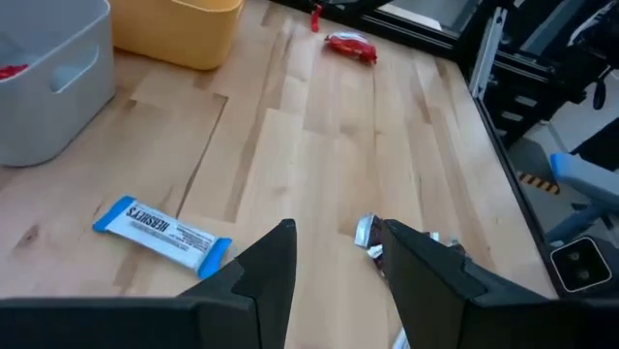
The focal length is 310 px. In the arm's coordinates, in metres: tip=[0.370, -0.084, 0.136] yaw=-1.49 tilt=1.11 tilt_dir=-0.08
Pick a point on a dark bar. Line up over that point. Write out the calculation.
Dark bar: pixel (368, 233)
Going straight down, the gripper lands at: (265, 341)
Error right in the picture ~ 0.081 m
Error up in the picture ~ 0.092 m
Picture right, in the arm's axes = (cos(yaw), sin(yaw)) = (cos(-1.49), sin(-1.49)) = (0.081, -0.997)
Picture up, in the arm's axes = (-sin(yaw), cos(yaw)) = (0.997, 0.081)
Move = error right * picture right + error up * picture up = 0.081 * (0.081, -0.997) + 0.092 * (0.997, 0.081) = (0.098, -0.073) m
Target = tip + move = (0.370, -0.084) + (0.098, -0.073) = (0.468, -0.157) m
Length of the move = sqrt(0.098**2 + (-0.073)**2) = 0.122 m
Lined up before moving (within 0.02 m)? 0.122 >= 0.02, so no
